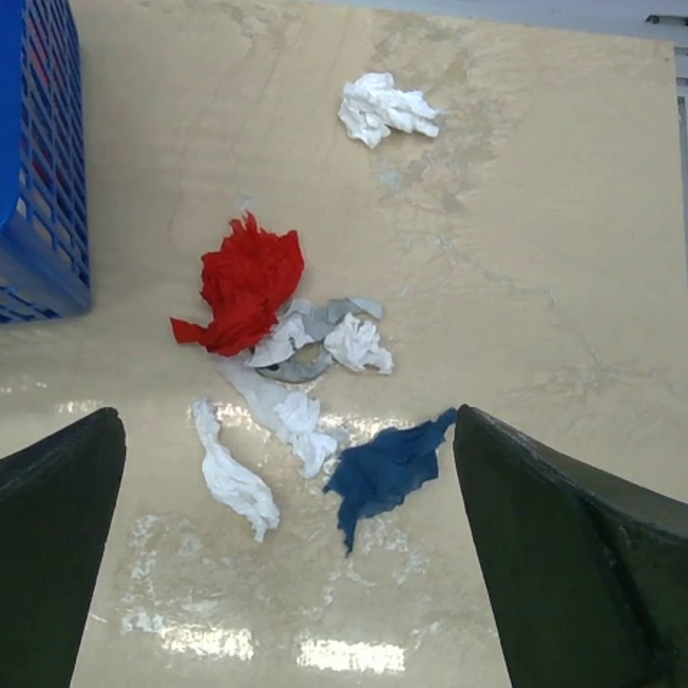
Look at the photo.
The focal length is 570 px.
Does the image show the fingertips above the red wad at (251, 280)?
no
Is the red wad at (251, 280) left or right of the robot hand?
left
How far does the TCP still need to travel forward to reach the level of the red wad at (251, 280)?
about 7.7 inches
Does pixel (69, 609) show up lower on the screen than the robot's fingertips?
yes
